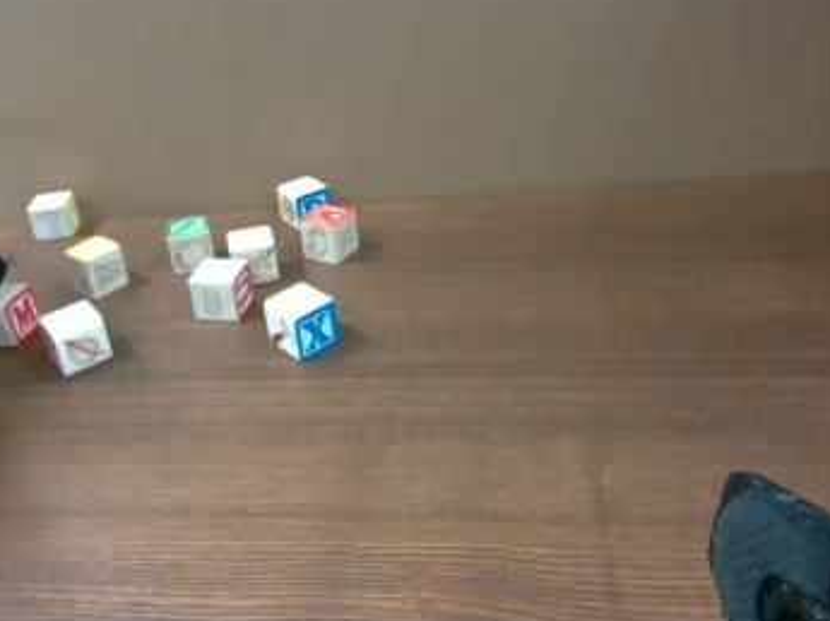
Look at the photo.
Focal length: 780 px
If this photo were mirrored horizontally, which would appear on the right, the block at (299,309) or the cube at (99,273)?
the cube

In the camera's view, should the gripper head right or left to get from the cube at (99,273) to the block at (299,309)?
right

